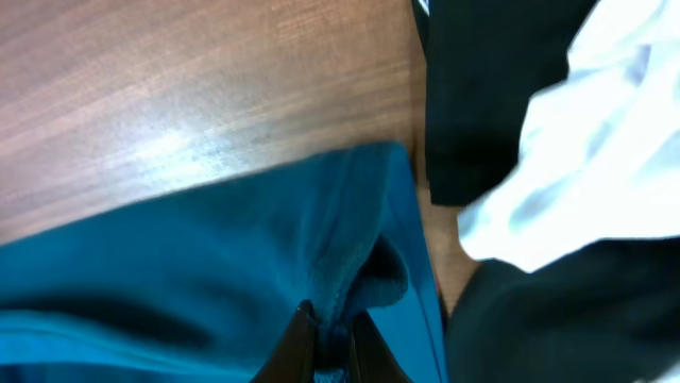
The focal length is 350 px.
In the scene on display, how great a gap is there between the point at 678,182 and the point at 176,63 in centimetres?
27.9

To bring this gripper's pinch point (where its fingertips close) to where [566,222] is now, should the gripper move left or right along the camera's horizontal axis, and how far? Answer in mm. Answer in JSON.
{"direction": "right", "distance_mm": 95}

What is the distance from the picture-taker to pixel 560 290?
0.556 feet

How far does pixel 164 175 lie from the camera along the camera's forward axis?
262mm

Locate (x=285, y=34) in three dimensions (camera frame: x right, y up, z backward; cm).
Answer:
(-3.2, 9.8, -21.6)

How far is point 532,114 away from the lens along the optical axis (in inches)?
5.69

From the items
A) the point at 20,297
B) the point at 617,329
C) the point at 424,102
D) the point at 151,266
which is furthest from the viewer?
the point at 20,297

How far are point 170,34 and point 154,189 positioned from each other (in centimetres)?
11.5

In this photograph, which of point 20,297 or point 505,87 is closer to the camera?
point 505,87

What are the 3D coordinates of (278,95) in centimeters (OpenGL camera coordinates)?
(-3.8, 6.2, -22.5)

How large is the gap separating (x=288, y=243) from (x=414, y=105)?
0.120m

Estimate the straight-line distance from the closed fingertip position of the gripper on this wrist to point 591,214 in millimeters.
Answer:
113

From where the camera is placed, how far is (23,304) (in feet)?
1.010

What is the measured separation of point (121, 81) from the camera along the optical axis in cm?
25.6

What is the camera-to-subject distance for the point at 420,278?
0.698 feet

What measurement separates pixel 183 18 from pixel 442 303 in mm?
257

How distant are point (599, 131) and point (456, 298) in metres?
0.129

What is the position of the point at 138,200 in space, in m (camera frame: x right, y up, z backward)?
(-0.158, -0.008, -0.274)

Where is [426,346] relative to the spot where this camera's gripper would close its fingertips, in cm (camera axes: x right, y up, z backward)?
(5.6, -6.1, -11.8)

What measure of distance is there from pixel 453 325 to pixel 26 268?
1.221ft

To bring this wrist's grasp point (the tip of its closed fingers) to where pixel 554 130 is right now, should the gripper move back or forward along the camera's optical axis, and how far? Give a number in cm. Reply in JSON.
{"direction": "forward", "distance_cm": 4.0}

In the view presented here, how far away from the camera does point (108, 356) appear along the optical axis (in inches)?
11.05

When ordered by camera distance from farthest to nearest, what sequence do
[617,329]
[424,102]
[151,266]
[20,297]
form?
[20,297], [151,266], [424,102], [617,329]

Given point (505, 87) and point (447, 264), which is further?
point (447, 264)

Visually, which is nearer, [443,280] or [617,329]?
[617,329]

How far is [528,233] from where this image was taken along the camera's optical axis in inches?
5.75

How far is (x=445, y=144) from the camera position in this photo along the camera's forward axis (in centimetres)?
18.3
